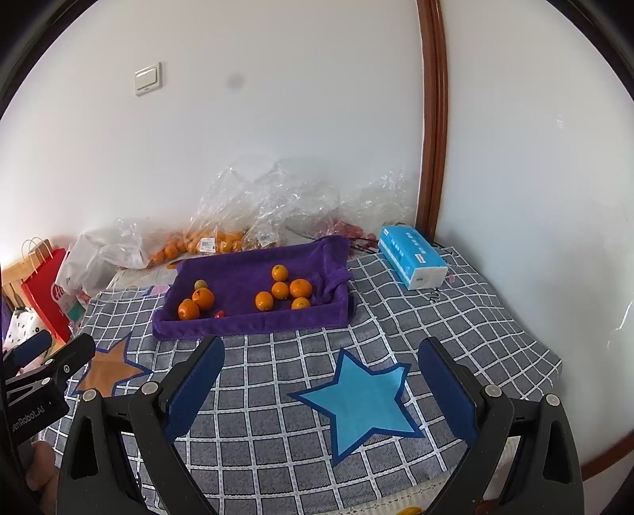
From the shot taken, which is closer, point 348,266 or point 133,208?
point 348,266

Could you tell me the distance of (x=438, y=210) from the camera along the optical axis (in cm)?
69.2

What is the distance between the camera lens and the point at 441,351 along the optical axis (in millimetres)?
93

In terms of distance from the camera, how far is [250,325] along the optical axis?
37.2cm

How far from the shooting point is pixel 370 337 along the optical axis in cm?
36.2

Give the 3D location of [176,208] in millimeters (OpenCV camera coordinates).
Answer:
(-423, -182, 611)

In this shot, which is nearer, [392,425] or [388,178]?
[392,425]

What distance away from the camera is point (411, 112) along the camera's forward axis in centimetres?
57.2

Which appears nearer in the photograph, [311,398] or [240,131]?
[311,398]

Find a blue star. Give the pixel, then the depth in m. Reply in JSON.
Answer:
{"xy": [365, 400], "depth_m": 0.279}

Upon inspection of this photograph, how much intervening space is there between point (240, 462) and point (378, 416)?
17.9 cm

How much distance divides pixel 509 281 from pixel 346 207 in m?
0.460

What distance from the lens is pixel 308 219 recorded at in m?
0.556

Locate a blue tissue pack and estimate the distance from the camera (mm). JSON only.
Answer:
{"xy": [412, 262], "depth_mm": 432}

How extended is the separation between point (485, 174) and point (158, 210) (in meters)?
0.897

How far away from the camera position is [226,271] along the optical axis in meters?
0.517

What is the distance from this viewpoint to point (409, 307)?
16.04 inches

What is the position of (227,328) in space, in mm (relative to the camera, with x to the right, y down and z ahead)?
(-152, 94, 367)

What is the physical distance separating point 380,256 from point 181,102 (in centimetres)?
66.0
